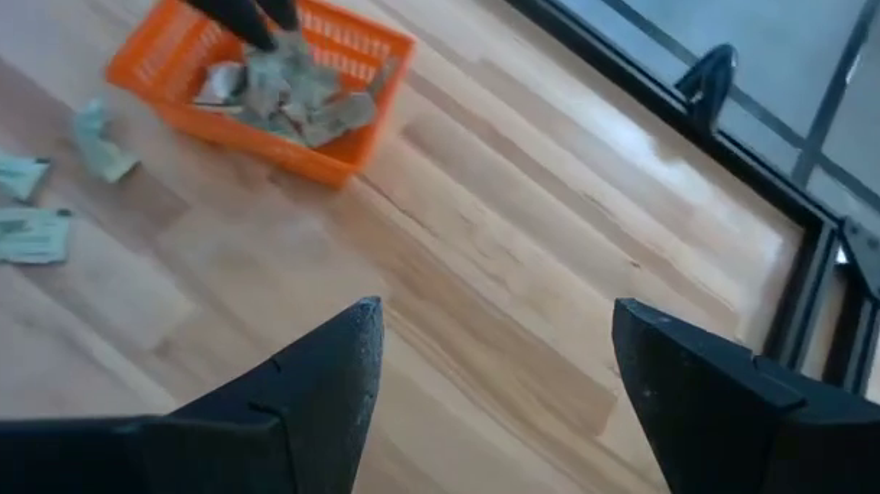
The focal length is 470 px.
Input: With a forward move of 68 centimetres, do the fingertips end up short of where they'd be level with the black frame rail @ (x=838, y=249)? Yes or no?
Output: no
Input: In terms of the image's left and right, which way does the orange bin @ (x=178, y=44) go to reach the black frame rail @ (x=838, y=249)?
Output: right
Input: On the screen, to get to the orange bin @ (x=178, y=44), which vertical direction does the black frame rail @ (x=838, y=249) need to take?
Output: up
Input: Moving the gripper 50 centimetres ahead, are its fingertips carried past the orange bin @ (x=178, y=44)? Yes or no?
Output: yes
